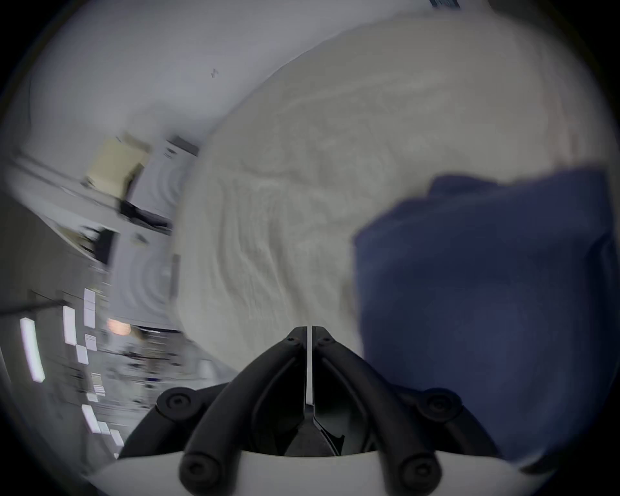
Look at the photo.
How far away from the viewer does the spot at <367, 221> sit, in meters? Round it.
0.16 meters

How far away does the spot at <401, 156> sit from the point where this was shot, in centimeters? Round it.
15 centimeters

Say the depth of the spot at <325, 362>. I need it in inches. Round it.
3 inches

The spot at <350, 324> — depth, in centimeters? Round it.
17 centimeters

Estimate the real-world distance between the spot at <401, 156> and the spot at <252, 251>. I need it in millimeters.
277 millimeters

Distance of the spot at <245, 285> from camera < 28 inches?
yes

